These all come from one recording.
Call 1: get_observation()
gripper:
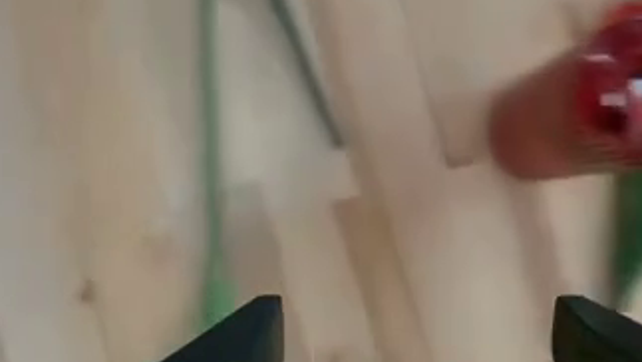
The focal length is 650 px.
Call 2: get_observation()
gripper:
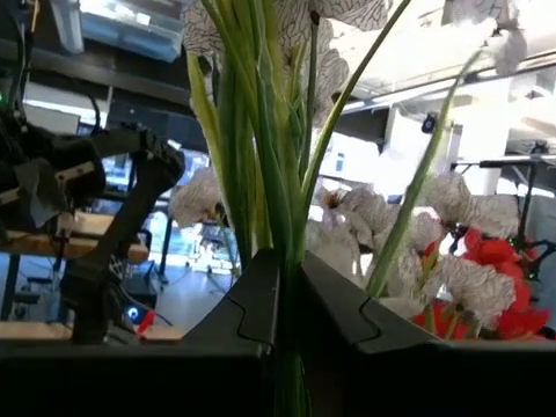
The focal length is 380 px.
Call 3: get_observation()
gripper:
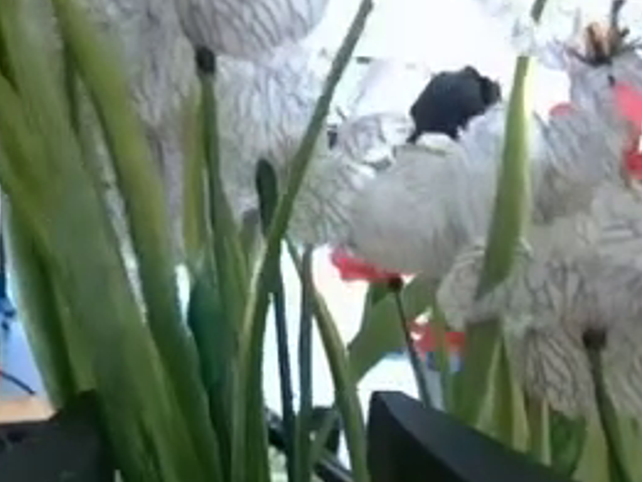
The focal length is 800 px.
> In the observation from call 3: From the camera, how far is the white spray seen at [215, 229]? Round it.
11 cm
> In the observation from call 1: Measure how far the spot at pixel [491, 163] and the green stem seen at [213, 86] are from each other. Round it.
14 cm
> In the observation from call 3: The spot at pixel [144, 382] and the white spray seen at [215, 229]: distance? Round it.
2 cm
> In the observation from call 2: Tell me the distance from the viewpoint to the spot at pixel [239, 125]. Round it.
11 cm
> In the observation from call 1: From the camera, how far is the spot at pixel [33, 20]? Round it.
31 cm
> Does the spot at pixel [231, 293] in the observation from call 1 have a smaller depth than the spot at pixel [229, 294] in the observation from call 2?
no
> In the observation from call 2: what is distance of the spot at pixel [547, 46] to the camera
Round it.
279 cm
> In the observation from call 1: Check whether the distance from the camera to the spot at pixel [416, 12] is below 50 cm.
yes
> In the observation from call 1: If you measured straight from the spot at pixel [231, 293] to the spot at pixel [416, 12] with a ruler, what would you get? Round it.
16 cm
